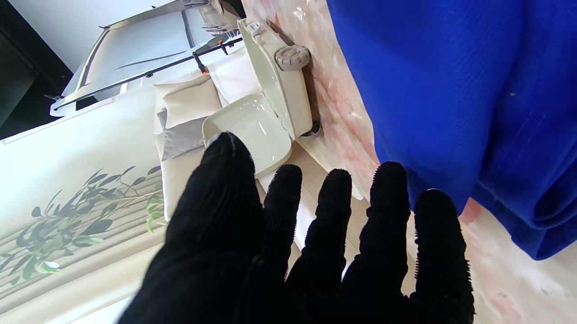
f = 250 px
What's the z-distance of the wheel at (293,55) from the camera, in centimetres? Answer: 40.6 centimetres
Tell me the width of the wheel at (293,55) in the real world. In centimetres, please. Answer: 5.7 centimetres
